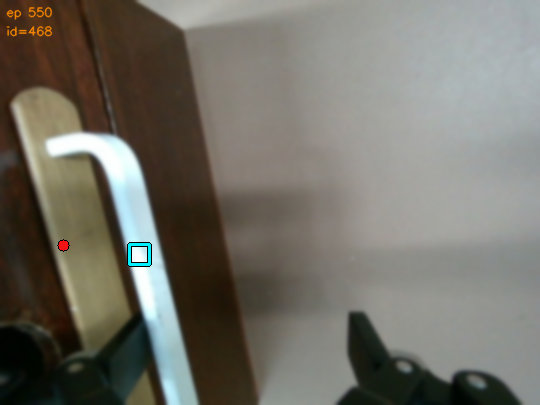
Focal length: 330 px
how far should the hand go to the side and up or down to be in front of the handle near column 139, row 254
Left 4.1 cm; up 4.7 cm.
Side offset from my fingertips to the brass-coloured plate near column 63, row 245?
Left 7.3 cm.
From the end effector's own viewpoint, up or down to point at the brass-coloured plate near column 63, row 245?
Up.
